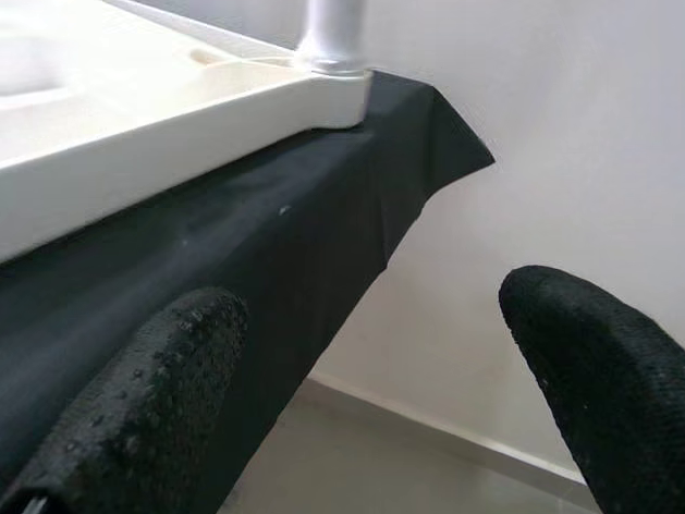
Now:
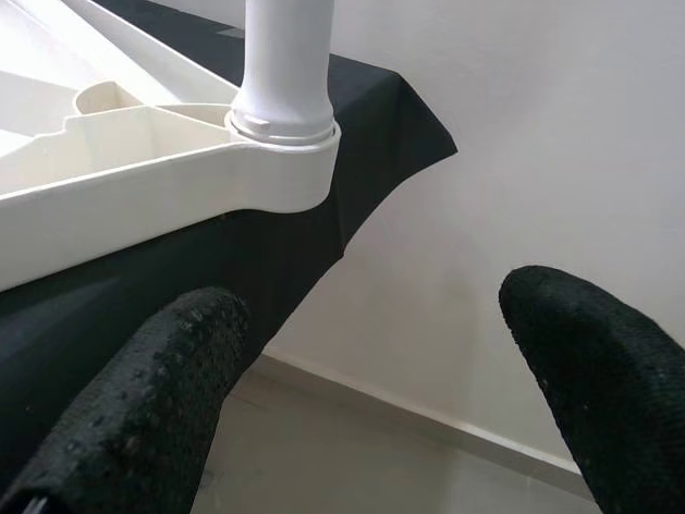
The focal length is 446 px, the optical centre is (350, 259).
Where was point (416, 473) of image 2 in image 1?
[440, 495]
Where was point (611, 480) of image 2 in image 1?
on the gripper
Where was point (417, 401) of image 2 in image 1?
[438, 418]
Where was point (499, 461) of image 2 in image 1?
[527, 480]
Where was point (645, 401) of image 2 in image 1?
on the gripper
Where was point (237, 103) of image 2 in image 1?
moved
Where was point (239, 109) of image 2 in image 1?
moved
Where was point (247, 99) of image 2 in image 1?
moved
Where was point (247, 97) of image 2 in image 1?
moved
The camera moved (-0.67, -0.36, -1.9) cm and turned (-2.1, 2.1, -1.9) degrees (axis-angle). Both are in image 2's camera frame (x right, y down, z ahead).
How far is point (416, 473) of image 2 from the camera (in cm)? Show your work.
Same point in image 1: (440, 495)
Lens distortion: small
With the camera's turn undone = (440, 495) rotated by (2.1, -2.1, 1.9) degrees = (414, 476)
Shift in y = 476 - 473 = 3 px, too small to triangulate
Estimated depth ~ 84.2 cm
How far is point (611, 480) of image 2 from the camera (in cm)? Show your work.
Same point in image 1: it moves with the camera, so can't triangulate
Estimated depth ~ 6.7 cm
